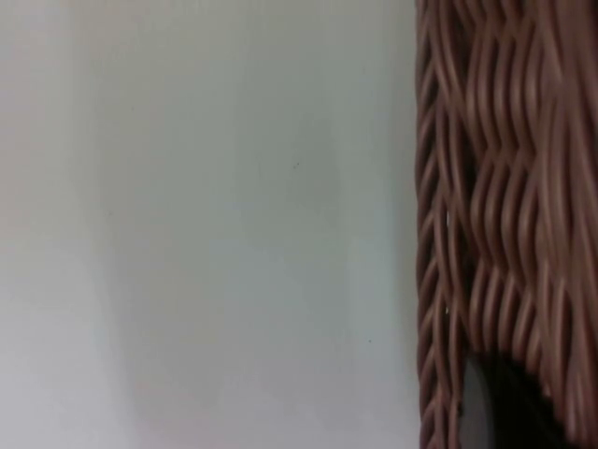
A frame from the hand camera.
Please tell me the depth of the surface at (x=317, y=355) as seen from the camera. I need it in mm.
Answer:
263 millimetres
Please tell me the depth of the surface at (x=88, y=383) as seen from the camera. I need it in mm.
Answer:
231 millimetres
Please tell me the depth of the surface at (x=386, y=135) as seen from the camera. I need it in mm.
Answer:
265 millimetres
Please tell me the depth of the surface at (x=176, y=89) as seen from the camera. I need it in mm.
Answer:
231 millimetres
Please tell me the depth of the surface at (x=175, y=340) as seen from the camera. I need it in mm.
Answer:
241 millimetres
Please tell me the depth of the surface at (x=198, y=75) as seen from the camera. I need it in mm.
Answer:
234 millimetres
